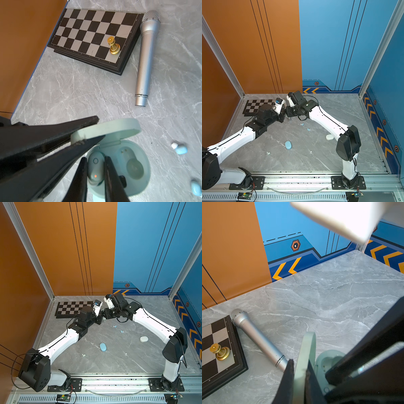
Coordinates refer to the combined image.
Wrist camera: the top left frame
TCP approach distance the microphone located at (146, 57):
23.0 centimeters
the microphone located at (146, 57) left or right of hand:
right
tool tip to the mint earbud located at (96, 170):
0.6 centimeters
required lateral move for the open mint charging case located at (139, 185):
right
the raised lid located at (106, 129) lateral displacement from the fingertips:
right 0.8 centimeters
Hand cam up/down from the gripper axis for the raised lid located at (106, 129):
up
